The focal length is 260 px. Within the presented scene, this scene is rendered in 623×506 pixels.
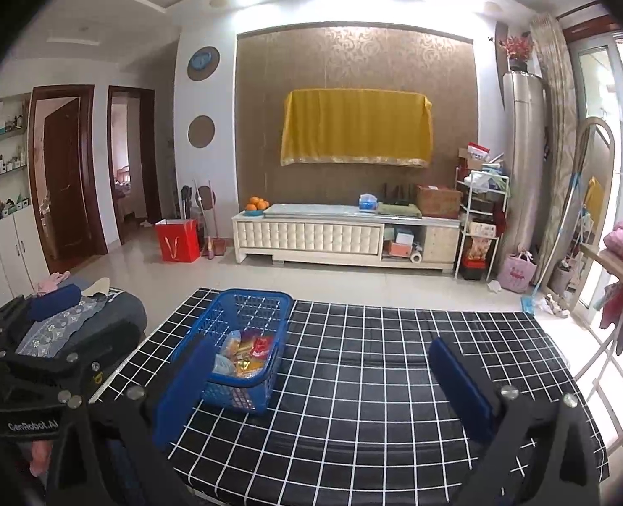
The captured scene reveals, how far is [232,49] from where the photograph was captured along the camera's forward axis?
1.64 metres

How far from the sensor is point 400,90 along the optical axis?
1.60 m

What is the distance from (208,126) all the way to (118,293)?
5.613ft

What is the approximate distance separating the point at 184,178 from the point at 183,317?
6.238 ft

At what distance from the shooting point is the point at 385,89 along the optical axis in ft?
5.34

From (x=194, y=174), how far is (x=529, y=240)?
9.405 feet

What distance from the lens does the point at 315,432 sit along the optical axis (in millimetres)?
358

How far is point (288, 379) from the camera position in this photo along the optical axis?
0.48m

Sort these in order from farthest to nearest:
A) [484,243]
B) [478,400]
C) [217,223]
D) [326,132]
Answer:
[217,223] → [326,132] → [484,243] → [478,400]

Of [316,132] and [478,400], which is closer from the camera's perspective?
[478,400]

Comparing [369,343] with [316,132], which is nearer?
[369,343]

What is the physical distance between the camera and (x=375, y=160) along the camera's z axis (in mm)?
1795

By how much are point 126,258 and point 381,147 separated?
2.57 meters

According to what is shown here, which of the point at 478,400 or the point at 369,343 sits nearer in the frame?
the point at 478,400

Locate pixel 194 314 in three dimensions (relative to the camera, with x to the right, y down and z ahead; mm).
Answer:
(-340, 175, 678)

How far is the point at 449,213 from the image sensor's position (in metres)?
1.64

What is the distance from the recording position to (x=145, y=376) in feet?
1.45

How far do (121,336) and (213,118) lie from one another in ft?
7.56

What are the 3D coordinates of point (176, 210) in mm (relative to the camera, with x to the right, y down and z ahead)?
(-1839, -594, 3144)

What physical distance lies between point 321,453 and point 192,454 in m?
0.22

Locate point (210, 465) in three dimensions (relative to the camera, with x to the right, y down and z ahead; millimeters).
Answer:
(-166, 334, 281)

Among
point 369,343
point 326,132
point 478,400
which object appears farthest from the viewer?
point 326,132

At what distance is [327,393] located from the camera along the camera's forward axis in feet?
1.44
